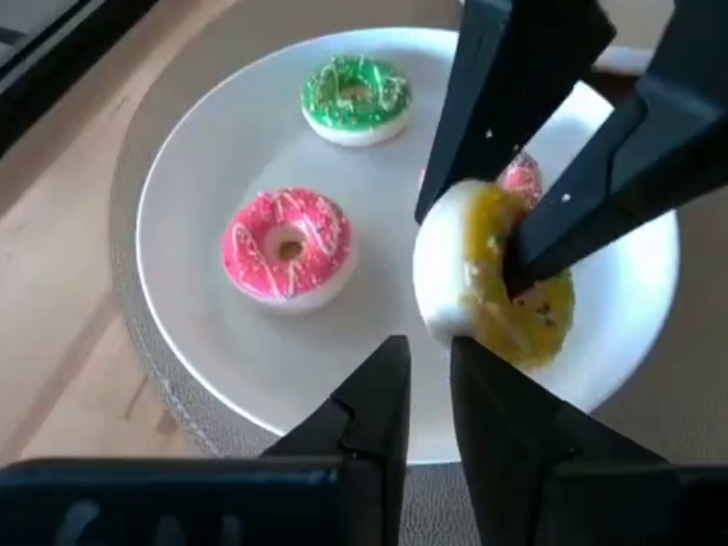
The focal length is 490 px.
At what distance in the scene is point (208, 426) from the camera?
17.0 cm

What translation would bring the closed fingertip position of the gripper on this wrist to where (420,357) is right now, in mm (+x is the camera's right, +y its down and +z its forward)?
(4, 10, 67)

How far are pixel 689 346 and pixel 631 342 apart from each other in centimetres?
3.9

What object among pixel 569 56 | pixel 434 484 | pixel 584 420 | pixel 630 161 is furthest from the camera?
pixel 434 484

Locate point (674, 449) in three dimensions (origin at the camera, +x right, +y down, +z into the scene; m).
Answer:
(0.105, 0.060, 0.157)

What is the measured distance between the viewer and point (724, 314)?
0.181m

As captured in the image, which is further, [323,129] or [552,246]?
[323,129]

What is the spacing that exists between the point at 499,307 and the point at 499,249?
0.014 meters

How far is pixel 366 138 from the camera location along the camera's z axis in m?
0.218

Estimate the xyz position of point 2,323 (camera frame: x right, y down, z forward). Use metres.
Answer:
(-0.139, 0.020, 0.196)

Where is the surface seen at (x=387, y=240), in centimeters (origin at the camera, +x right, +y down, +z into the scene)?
(1.0, -1.3, 20.3)

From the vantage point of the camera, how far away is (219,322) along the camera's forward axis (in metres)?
0.179

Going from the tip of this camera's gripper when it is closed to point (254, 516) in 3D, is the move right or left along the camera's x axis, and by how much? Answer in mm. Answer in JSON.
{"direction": "left", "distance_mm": 25}

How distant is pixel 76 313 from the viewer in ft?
0.647

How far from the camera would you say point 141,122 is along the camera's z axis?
0.252 m

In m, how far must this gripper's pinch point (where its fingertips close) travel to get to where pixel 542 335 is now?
0.034

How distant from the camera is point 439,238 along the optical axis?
12.3 centimetres

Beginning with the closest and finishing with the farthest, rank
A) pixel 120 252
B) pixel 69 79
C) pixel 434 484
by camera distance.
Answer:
1. pixel 434 484
2. pixel 120 252
3. pixel 69 79

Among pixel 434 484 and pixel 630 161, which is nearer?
pixel 630 161

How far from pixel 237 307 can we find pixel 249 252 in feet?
0.070

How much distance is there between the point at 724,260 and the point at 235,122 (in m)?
0.217

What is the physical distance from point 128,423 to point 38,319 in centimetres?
6.1

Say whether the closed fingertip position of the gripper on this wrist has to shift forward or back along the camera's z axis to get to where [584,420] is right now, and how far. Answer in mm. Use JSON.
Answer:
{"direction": "back", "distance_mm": 42}

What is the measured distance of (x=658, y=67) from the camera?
0.089 metres

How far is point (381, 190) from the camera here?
0.707 ft

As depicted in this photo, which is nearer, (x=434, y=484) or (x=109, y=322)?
(x=434, y=484)

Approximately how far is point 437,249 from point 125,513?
3.79 inches
